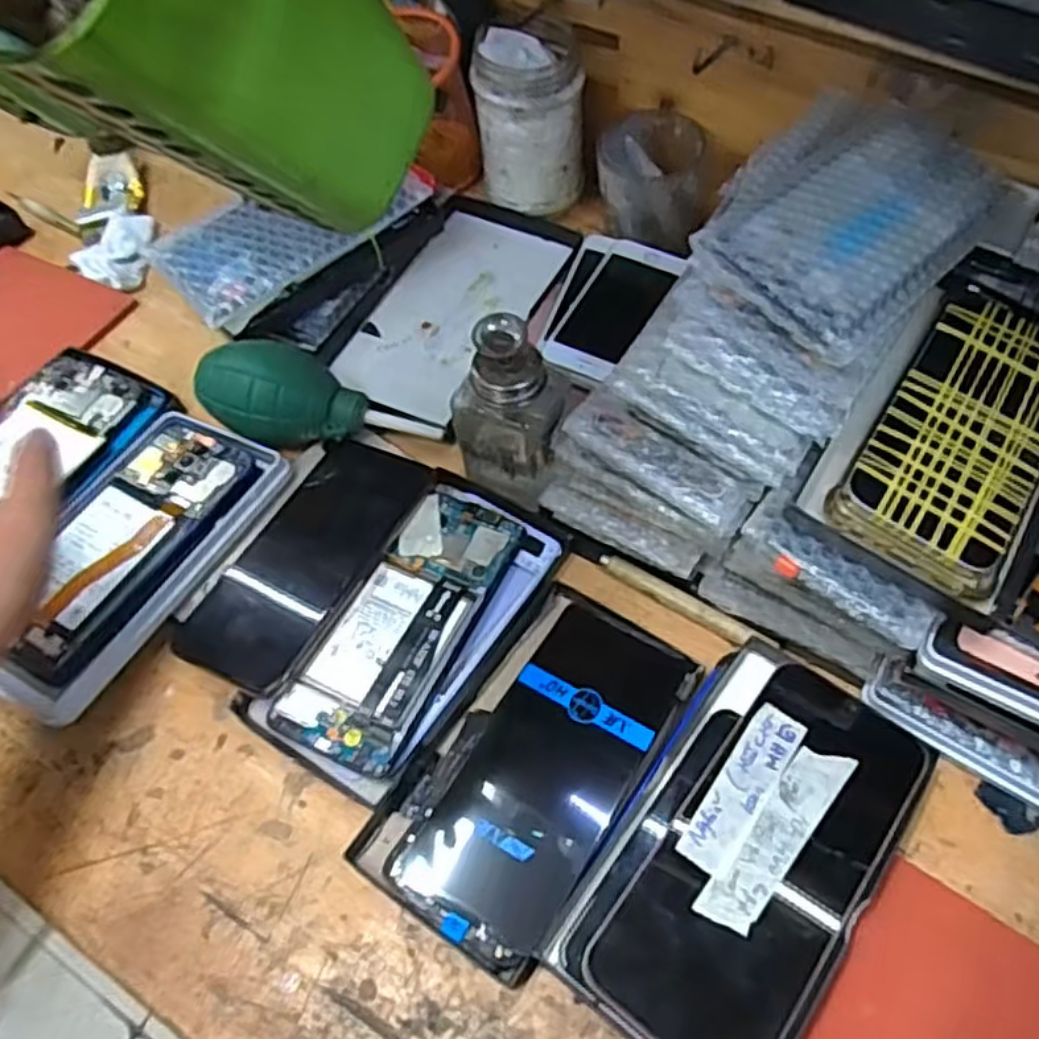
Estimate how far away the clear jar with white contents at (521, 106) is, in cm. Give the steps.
Edges: (539, 18), (539, 217)
Physical size ≈ 14.1 cm
Size in pixels = 217 - 18 = 199 px
Focal length ≈ 840 px
Depth = focal length · physical size / size in pixels = 840 · 14.1 / 199 = 59.5 cm
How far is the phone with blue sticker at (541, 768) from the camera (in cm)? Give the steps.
Edges: (625, 621), (440, 936)
Physical size ≈ 17.7 cm
Size in pixels = √((625 - 440)² + (936 - 621)²) = 365 px
Depth = focal length · physical size / size in pixels = 840 · 17.7 / 365 = 40.7 cm
